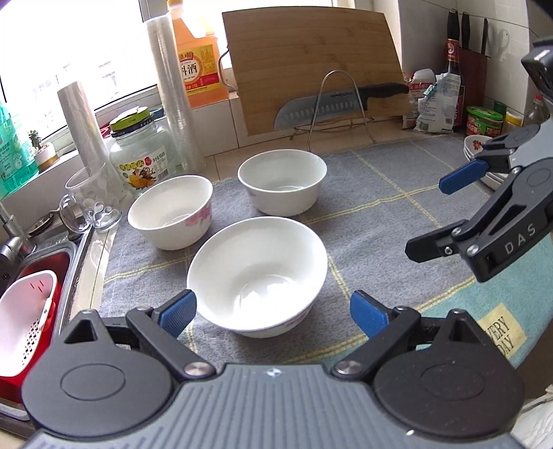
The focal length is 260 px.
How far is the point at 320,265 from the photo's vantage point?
0.619 feet

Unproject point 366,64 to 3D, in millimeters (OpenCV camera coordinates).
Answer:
(184, -332, 407)

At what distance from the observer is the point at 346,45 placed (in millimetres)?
389

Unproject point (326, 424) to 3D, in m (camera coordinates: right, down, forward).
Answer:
(0.011, 0.039, 0.040)

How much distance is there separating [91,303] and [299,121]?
1.393 feet

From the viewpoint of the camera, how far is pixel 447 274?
22.1 cm

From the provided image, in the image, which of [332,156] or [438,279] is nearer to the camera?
[438,279]

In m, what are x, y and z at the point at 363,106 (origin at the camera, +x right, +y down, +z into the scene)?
(0.170, -0.236, 0.424)

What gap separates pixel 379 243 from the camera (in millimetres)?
267

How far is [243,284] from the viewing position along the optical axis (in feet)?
0.781

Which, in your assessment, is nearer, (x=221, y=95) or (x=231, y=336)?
(x=231, y=336)

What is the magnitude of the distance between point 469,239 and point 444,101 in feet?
1.730

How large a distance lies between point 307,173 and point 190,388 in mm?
319

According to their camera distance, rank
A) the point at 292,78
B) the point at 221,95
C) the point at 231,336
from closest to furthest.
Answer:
the point at 231,336
the point at 292,78
the point at 221,95

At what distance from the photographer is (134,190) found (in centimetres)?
39.8

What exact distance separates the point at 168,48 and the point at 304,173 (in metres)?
0.302

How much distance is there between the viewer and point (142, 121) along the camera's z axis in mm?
343

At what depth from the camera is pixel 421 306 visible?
0.202 meters

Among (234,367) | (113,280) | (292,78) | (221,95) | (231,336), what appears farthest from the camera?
(221,95)

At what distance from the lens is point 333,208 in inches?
12.71

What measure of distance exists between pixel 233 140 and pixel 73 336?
495mm

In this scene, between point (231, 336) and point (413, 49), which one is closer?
point (231, 336)

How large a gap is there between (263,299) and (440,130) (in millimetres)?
559
